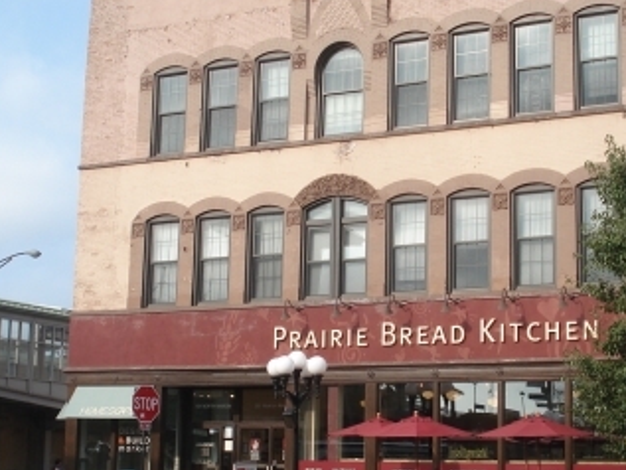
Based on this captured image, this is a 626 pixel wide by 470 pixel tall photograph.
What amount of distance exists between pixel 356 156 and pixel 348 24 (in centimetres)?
332

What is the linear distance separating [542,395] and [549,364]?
0.74 m

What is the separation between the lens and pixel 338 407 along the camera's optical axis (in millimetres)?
28695

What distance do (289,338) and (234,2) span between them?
8.76 m

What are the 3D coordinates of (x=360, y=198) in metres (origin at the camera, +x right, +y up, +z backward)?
(1.10, 0.85, -29.19)

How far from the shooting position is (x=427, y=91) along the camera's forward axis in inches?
1143

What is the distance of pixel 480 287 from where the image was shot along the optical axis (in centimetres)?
2761

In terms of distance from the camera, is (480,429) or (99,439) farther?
(99,439)

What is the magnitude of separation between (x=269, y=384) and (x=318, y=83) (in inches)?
289

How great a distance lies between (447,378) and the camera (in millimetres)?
27307

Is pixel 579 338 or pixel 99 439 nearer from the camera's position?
pixel 579 338

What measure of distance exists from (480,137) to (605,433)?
8374 mm

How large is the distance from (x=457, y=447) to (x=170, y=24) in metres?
13.4

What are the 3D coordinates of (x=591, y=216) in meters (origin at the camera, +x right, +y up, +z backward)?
(5.57, 0.38, -24.89)

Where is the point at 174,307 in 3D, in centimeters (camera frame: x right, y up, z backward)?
(-342, -179, -3130)

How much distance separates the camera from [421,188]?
2837cm

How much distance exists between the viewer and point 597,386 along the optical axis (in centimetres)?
2163

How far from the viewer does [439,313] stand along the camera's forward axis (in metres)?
27.7

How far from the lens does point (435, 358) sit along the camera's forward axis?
27530mm

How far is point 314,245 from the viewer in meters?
29.8
